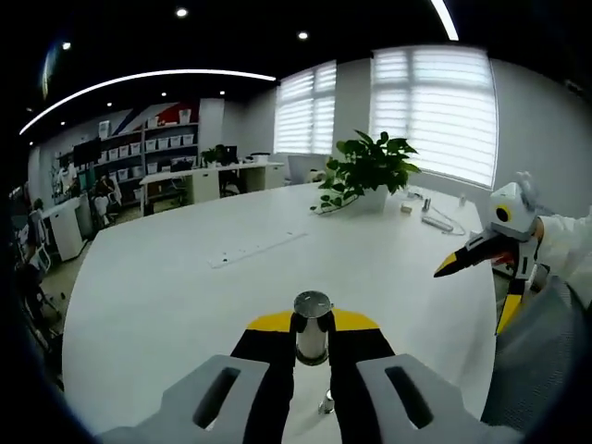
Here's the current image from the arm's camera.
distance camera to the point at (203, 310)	28.4 cm.
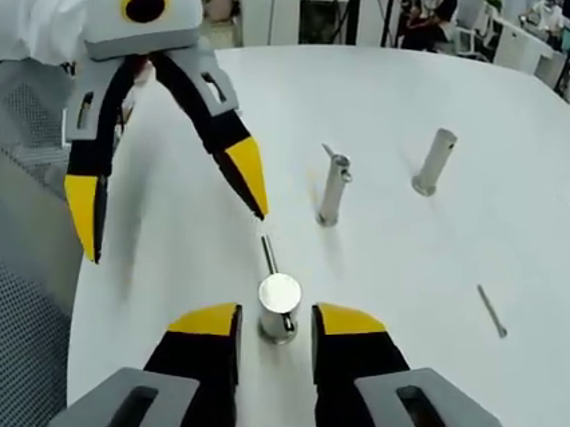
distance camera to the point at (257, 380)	15.4 cm.
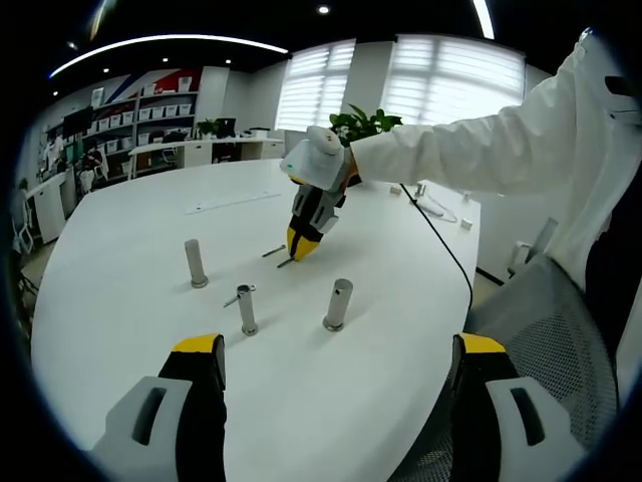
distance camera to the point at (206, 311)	21.8 cm.
